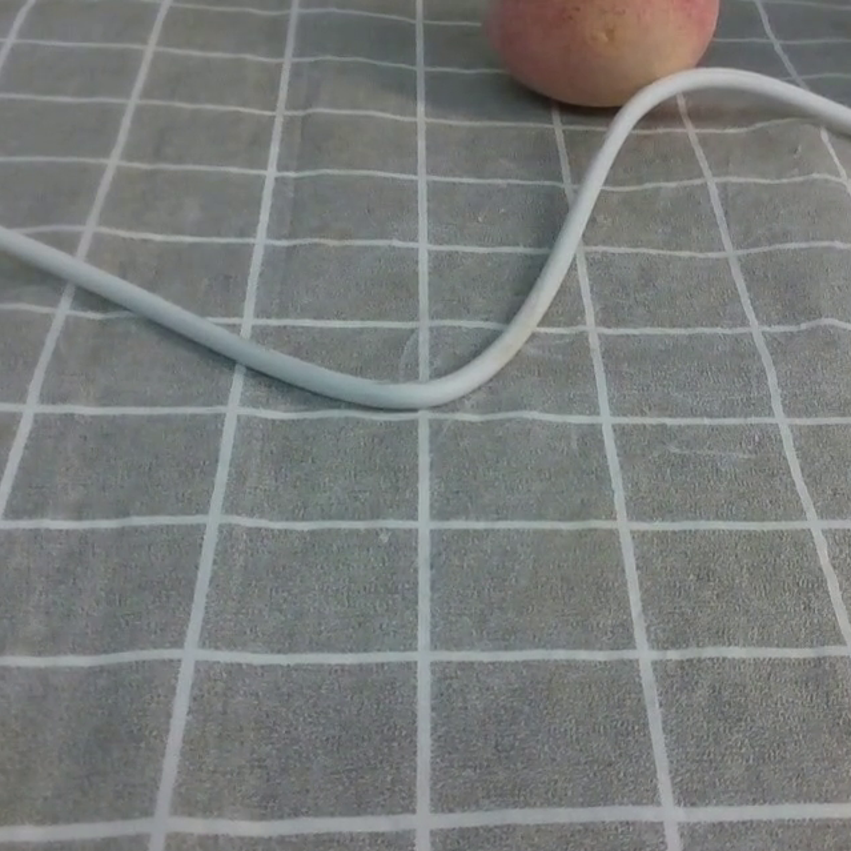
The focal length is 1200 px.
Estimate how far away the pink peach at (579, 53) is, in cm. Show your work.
Real span ≈ 7.0 cm
Edge pixels: (497, 53), (703, 53)
Apparent span = 703 - 497 = 206 px
Distance from the camera = focal length × real span / apparent span = 1200 × 7.0 / 206 = 40.8 cm
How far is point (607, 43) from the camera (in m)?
0.388
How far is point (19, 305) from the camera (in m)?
0.305
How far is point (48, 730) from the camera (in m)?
0.222
